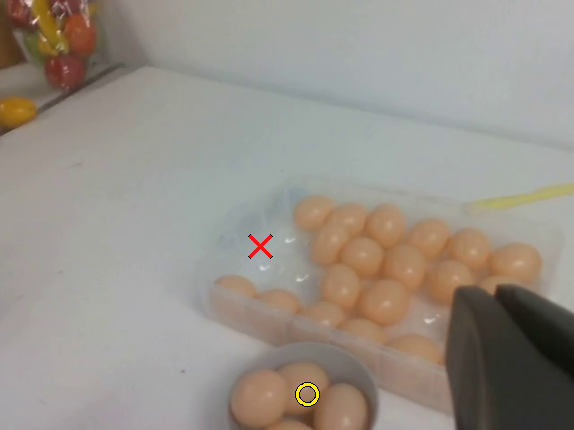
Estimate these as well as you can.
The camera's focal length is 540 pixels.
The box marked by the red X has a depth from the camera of 0.62 m.
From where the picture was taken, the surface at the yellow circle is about 0.43 m away.
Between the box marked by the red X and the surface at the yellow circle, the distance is 0.23 m.
